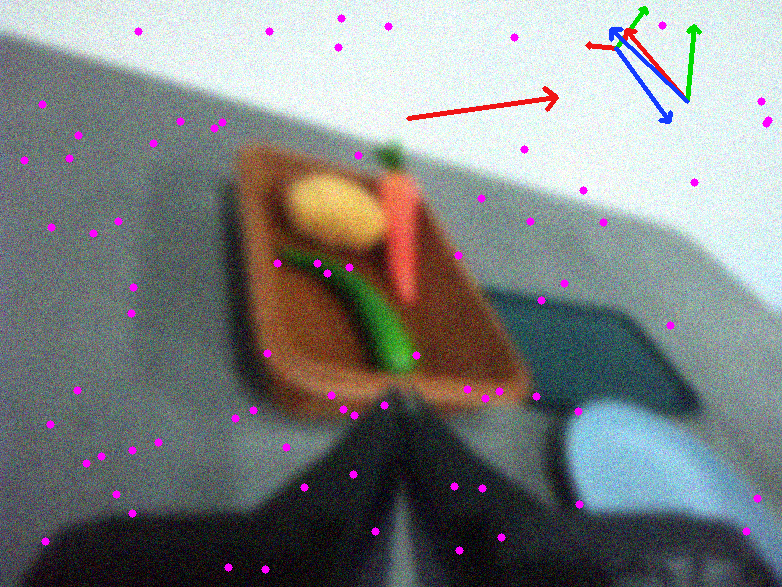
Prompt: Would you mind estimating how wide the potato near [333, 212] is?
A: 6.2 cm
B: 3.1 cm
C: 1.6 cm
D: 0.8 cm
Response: A

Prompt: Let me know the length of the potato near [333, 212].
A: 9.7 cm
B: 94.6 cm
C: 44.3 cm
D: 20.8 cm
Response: A

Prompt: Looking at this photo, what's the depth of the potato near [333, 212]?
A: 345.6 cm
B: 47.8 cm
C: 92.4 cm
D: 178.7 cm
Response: B

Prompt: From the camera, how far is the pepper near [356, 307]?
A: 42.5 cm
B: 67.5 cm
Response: A

